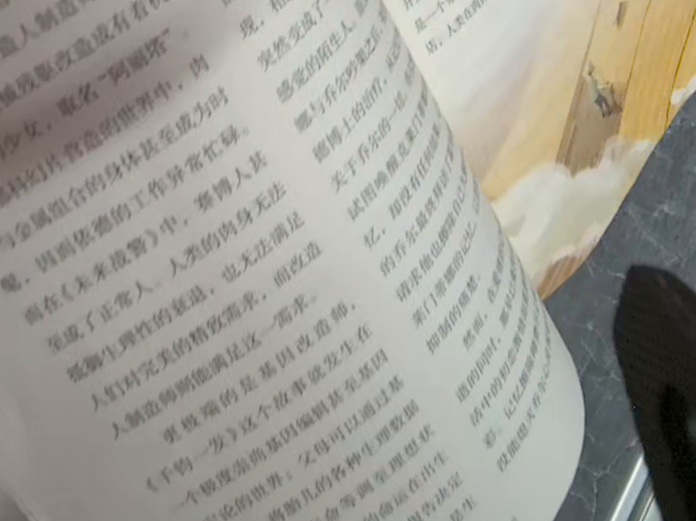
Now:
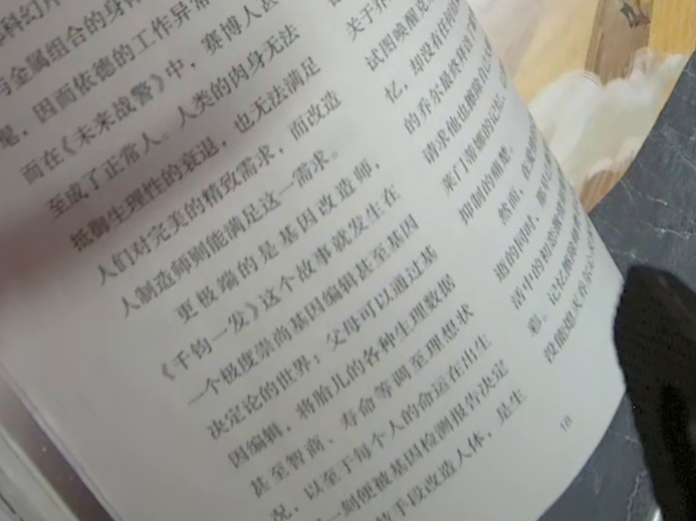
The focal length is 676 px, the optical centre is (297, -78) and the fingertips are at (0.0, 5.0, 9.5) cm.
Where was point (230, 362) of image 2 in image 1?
[209, 477]
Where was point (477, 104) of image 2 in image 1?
[450, 239]
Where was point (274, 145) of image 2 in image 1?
[258, 291]
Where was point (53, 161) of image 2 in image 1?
[52, 305]
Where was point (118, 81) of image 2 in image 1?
[115, 237]
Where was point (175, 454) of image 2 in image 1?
out of view
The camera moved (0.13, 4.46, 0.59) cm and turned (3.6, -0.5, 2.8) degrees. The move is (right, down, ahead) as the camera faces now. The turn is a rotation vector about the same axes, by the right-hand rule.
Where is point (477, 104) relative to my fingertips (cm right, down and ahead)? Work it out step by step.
Same point in image 1: (450, 239)
Lens distortion: small
Corrected for the turn = (450, 239) rotated by (-3.6, 0.5, -2.8) degrees = (478, 285)
Shift in y = 285 - 104 = 181 px
Pixels from centre = 285 - (-78) = 363 px
Depth = (focal length * move down - pixels from centre * move ahead) / shift = (676 * 4.46 - 363 * 0.59) / 181 = (3014.96 - 214.17) / 181 = 2800.79 / 181 = 15.5 cm
Right of the camera ~ 4.1 cm
Down from the camera ~ 3.9 cm
From the fingertips = (right, down, depth) - fingertips = (4.1, 3.9, 15.5) - (0.0, 5.0, 9.5) = (4.1, -1.1, 6.0) cm
Between the fingers? no
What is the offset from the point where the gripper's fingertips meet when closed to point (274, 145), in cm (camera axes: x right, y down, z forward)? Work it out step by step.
Same point in image 1: (258, 291)
Lens distortion: small
Corrected for the turn = (258, 291) rotated by (-3.6, 0.5, -2.8) degrees = (282, 349)
Shift in y = 349 - 145 = 204 px
Pixels from centre = 349 - (-78) = 427 px
Depth = (focal length * move down - pixels from centre * move ahead) / shift = (676 * 4.46 - 427 * 0.59) / 204 = (3014.96 - 251.93) / 204 = 2763.03 / 204 = 13.5 cm
Right of the camera ~ -0.5 cm
Down from the camera ~ 4.2 cm
From the fingertips = (right, down, depth) - fingertips = (-0.5, 4.2, 13.5) - (0.0, 5.0, 9.5) = (-0.5, -0.8, 4.0) cm
Between the fingers? no
